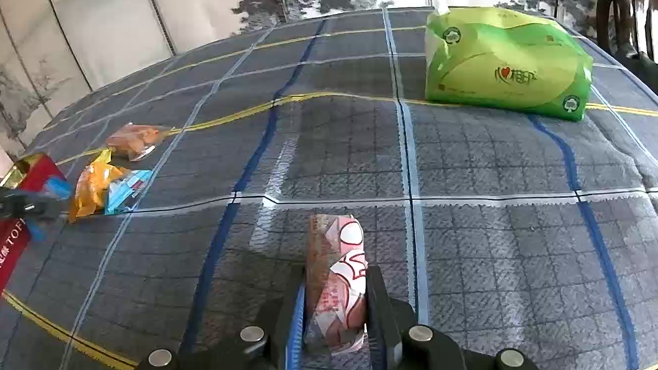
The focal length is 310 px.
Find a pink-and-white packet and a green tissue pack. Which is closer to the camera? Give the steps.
Pink-and-white packet: at (337, 283), depth ≈ 10.2 cm
Green tissue pack: at (506, 64), depth ≈ 17.7 cm
Compare the depths: 10.2 < 17.7
Closer: pink-and-white packet
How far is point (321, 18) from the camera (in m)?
0.485
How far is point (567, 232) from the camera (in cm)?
12.6
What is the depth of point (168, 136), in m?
0.274
